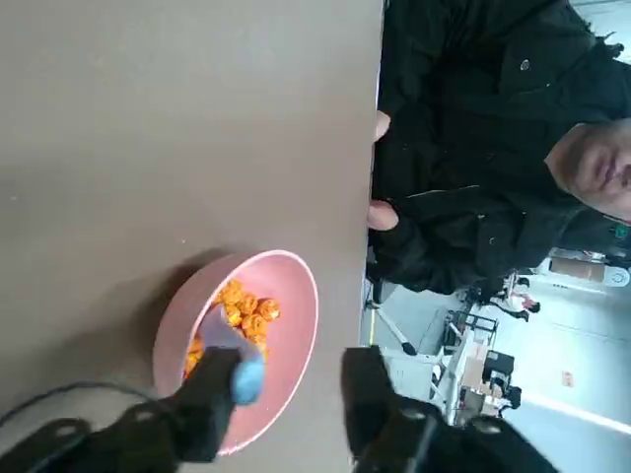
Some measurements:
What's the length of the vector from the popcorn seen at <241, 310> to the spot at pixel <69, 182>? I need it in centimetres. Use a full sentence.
Between the popcorn seen at <241, 310> and the spot at pixel <69, 182>, the distance is 14.3 centimetres.
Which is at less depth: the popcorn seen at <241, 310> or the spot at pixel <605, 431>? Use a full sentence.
Between the popcorn seen at <241, 310> and the spot at pixel <605, 431>, the one that comes first in depth is the popcorn seen at <241, 310>.
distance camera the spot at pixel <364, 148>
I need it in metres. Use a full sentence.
Relative to the camera, the spot at pixel <364, 148> sits at a depth of 0.473 metres.
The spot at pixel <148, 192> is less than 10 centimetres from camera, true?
Nope.
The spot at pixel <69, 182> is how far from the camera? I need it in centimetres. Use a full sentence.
The spot at pixel <69, 182> has a depth from the camera of 18.5 centimetres.
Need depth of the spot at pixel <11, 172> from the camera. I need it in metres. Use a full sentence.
Seen from the camera, the spot at pixel <11, 172> lies at a depth of 0.164 metres.
